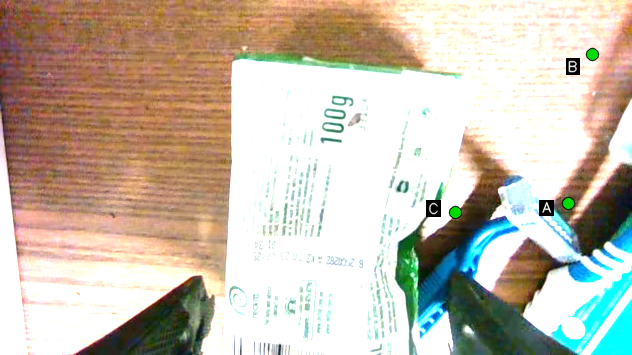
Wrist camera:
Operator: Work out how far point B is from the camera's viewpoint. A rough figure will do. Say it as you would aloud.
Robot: ninety-five millimetres
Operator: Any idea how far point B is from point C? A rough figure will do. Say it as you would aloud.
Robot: sixty-two millimetres
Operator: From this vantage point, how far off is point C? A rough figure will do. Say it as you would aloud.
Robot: one hundred six millimetres
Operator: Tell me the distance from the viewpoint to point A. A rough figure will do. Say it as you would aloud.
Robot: one hundred four millimetres
